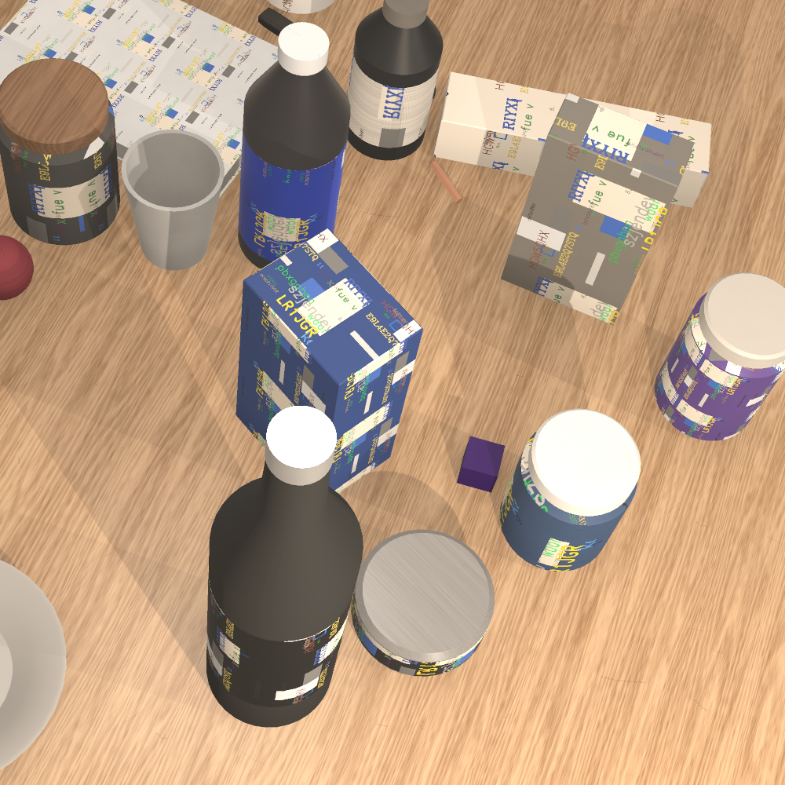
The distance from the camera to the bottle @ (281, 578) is 700mm.
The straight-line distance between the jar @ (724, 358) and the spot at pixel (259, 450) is 301mm.
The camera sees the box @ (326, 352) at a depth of 817mm.
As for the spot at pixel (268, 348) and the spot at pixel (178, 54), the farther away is the spot at pixel (178, 54).
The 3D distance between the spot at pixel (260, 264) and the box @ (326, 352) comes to 228mm.
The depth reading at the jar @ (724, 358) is 922mm.
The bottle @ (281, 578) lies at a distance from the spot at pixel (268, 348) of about 198mm.
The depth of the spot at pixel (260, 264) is 1028mm.
